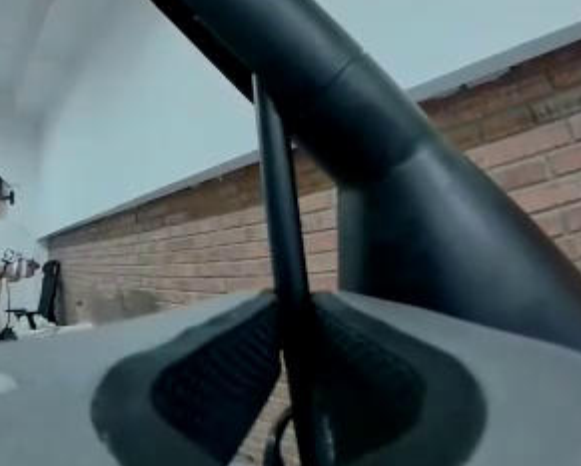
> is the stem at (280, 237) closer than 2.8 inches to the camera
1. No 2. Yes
1
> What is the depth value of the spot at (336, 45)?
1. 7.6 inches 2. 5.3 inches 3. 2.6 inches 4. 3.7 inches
4
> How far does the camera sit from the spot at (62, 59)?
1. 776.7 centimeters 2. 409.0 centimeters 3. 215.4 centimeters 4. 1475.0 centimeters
3
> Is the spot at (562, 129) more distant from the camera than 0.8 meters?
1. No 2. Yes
1
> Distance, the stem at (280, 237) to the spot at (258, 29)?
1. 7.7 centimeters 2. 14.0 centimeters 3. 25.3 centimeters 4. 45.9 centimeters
1
